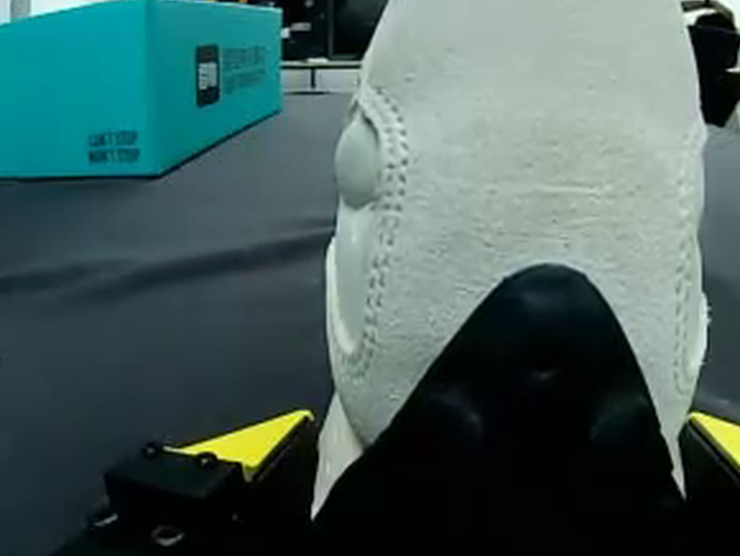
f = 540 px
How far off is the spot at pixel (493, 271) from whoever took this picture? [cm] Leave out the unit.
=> 7.5
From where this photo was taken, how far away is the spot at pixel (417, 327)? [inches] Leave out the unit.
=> 3.1
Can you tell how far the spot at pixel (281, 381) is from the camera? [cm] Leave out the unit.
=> 17.0
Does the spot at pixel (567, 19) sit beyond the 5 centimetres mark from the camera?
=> Yes
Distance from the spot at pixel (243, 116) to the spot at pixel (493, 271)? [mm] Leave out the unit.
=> 552
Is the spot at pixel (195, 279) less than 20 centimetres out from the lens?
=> No
